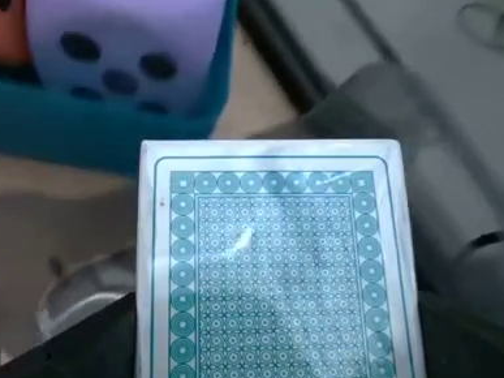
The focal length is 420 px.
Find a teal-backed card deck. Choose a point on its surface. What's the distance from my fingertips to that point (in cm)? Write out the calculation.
Where the fingertips would meet: pixel (273, 307), depth ≈ 10.9 cm
Teal-backed card deck: pixel (280, 369), depth ≈ 9.2 cm
Forward = object depth − fingertip depth = 9.2 − 10.9 = -1.7 cm
Right of the fingertips ≈ 0.0 cm
Down from the fingertips ≈ 1.1 cm
Straight-line distance = √(forward² + right² + down²) = √((-1.7)² + 0.0² + 1.1²) = 2.0 cm
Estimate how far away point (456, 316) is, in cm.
8.6
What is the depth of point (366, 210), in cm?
10.2
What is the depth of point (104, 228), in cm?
21.2
